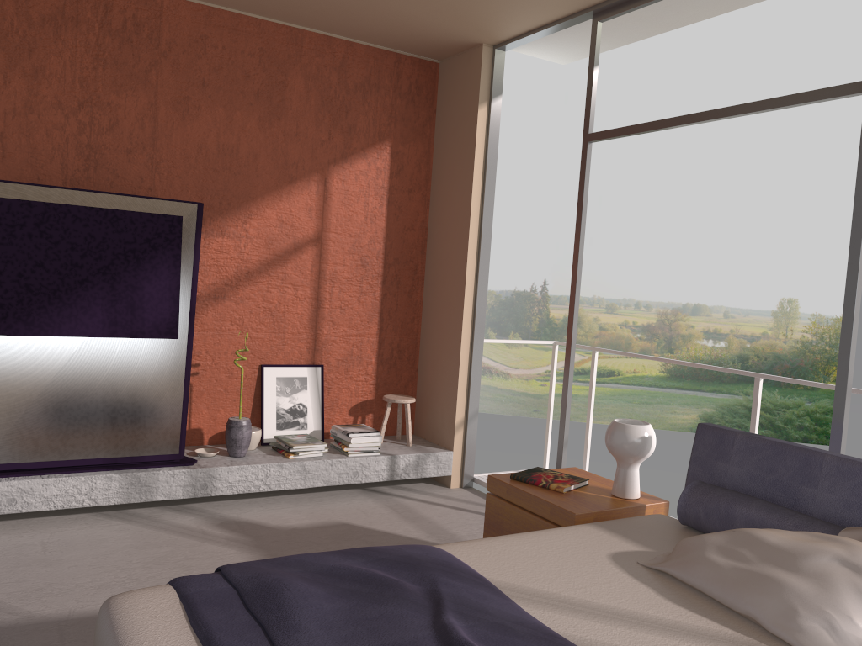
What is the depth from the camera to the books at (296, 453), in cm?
499.3
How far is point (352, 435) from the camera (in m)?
5.158
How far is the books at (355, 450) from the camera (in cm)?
518.3
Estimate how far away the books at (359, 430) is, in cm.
518.1
